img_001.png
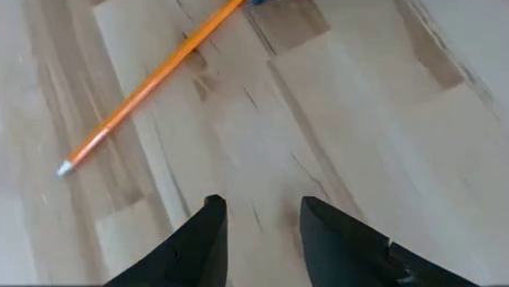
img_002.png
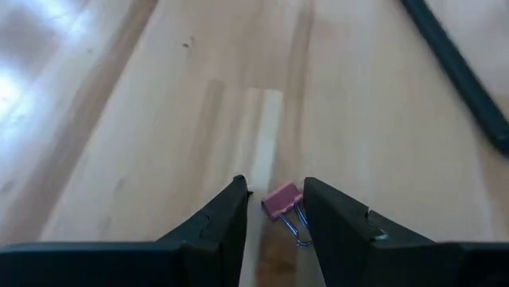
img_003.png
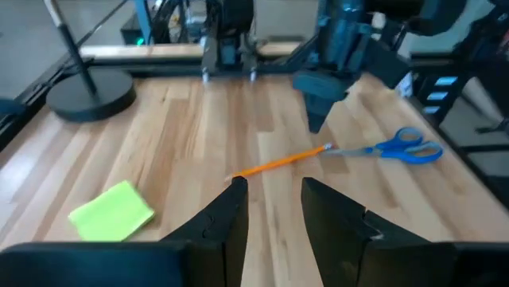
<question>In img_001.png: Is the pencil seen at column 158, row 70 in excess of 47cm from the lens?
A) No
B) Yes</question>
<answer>A) No</answer>
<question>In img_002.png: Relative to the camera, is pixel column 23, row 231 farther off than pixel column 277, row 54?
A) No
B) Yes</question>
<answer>A) No</answer>
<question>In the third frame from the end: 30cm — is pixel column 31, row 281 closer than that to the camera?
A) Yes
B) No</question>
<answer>A) Yes</answer>
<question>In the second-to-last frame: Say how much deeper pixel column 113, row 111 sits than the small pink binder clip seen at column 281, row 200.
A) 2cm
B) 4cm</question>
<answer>A) 2cm</answer>
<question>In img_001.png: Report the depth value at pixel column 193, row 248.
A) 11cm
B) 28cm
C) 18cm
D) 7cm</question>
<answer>D) 7cm</answer>
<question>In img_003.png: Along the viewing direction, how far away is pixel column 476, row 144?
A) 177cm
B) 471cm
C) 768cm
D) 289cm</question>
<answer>A) 177cm</answer>
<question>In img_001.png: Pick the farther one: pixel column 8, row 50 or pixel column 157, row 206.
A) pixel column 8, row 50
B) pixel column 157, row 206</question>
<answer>A) pixel column 8, row 50</answer>
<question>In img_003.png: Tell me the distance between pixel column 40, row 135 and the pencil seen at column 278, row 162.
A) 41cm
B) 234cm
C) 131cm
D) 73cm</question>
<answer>A) 41cm</answer>
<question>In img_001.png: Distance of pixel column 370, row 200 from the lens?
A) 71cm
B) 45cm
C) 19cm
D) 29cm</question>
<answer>C) 19cm</answer>
